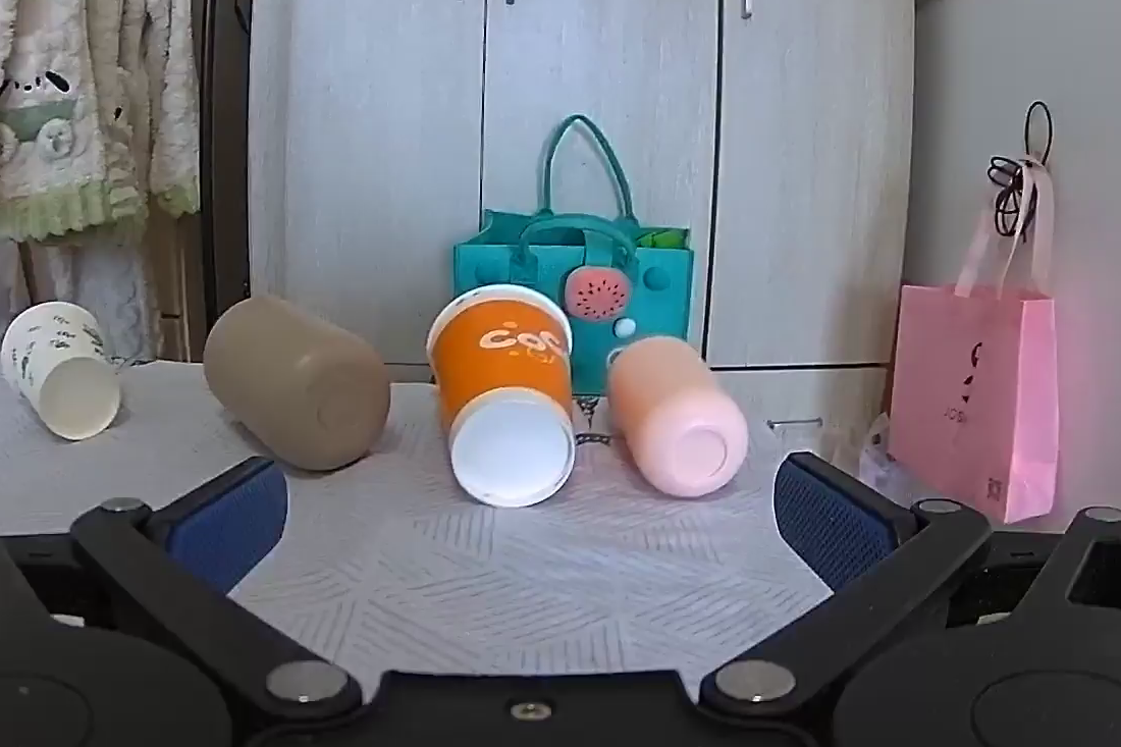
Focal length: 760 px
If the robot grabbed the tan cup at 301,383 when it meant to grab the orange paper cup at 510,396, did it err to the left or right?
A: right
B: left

B

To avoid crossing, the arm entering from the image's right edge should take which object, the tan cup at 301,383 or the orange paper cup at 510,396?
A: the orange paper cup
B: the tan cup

A

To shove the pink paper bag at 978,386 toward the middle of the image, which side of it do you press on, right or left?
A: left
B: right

B

